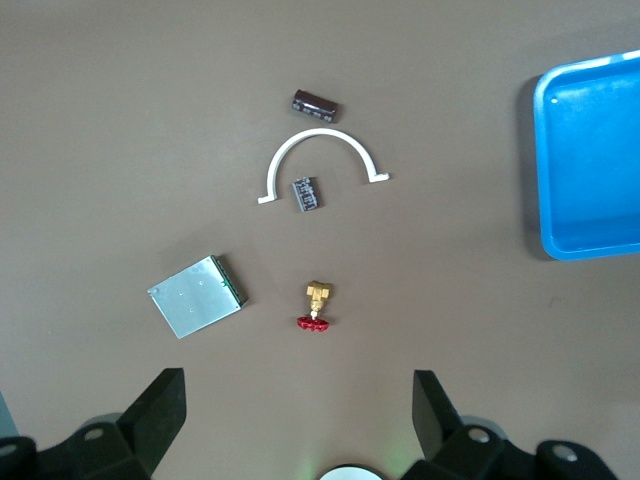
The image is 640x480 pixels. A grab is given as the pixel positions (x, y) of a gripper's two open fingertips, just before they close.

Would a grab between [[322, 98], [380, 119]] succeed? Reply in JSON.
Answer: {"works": false, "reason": "finger_hits_object"}

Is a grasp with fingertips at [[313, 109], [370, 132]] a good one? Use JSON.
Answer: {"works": false, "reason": "finger_hits_object"}

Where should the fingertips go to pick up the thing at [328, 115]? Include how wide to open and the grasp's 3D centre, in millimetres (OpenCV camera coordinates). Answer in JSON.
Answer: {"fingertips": [[311, 123], [322, 91]], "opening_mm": 47, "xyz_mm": [-9, -200, 566]}

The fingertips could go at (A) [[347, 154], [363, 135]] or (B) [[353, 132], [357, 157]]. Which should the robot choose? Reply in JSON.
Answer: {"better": "A", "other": "off_balance"}

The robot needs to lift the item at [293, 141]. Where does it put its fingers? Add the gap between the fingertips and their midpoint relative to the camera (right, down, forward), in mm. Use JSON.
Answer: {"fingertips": [[310, 123], [314, 143]], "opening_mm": 29, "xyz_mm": [-16, -165, 577]}

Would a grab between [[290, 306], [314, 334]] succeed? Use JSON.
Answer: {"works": true}

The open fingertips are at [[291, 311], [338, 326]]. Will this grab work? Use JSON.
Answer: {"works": true}

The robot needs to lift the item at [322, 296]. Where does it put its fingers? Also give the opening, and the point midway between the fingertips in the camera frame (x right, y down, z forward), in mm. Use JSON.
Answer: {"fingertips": [[306, 301], [329, 307]], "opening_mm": 38, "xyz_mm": [-9, 98, 636]}

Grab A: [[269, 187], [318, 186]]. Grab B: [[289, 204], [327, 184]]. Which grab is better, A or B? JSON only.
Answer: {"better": "B", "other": "blocked"}

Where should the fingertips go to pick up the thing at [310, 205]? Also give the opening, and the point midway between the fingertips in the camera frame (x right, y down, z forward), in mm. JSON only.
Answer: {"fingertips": [[293, 198], [322, 188]], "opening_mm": 47, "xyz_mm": [-24, -78, 598]}

